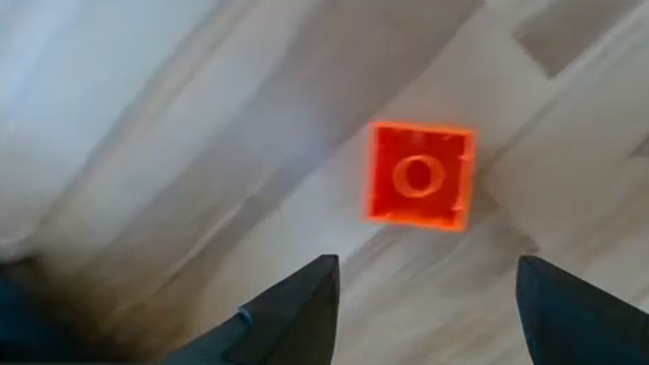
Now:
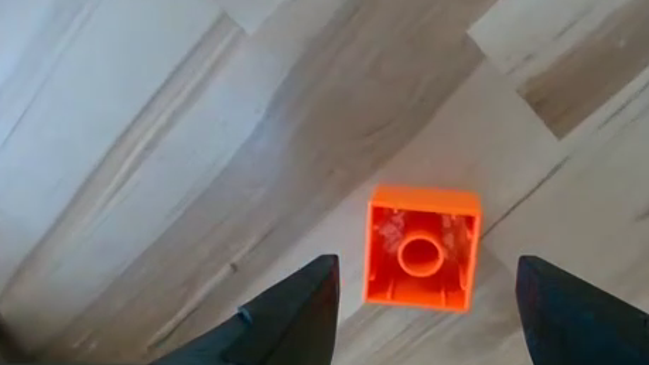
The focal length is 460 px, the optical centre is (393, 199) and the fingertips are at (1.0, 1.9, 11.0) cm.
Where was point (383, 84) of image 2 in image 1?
[391, 25]
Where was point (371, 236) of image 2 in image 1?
[373, 156]
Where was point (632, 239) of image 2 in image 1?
[623, 177]
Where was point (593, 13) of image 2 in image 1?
out of view
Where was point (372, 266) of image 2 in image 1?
[373, 187]
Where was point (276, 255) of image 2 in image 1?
[289, 188]
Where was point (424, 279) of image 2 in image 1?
[423, 200]
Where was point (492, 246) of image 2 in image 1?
[489, 186]
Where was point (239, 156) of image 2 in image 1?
[259, 94]
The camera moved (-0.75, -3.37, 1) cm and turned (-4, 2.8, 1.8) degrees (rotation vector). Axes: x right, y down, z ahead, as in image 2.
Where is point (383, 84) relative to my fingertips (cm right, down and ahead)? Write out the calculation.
Match in image 1: (391, 25)
Lens distortion: small
Without the rotation = (391, 25) rotated by (4, -2.8, -1.8) degrees = (362, -13)
Parallax in y = -13 - 84 = -97 px
Pixels from centre = -13 - 199 = -212 px
Depth = (focal length * move down - pixels from centre * move ahead) / parallax = (460 * (-3.37) - (-212) * 1) / (-97) = (-1550.2 - (-212)) / (-97) = -1338.2 / (-97) = 13.8 cm
Right of the camera = (x - centre x) * depth / focal length = (383 - 393) * 13.8 / 460 = -0.3 cm
Down from the camera = (y - centre y) * depth / focal length = (84 - 199) * 13.8 / 460 = -3.5 cm
From the fingertips = (right, down, depth) - fingertips = (-0.3, -3.5, 13.8) - (1.0, 1.9, 11.0) = (-1.3, -5.4, 2.8) cm
Would the fingertips close on that exact spot? no
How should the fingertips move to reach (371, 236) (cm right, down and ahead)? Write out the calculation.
Match in image 1: (373, 156)
Lens distortion: small
Without the rotation = (373, 156) rotated by (4, -2.8, -1.8) degrees = (348, 124)
Parallax in y = 124 - 236 = -112 px
Pixels from centre = 124 - 199 = -75 px
Depth = (focal length * move down - pixels from centre * move ahead) / parallax = (460 * (-3.37) - (-75) * 1) / (-112) = (-1550.2 - (-75)) / (-112) = -1475.2 / (-112) = 13.2 cm
Right of the camera = (x - centre x) * depth / focal length = (371 - 393) * 13.2 / 460 = -0.6 cm
Down from the camera = (y - centre y) * depth / focal length = (236 - 199) * 13.2 / 460 = 1.1 cm
From the fingertips = (right, down, depth) - fingertips = (-0.6, 1.1, 13.2) - (1.0, 1.9, 11.0) = (-1.6, -0.8, 2.2) cm
Would the fingertips close on that exact spot? no
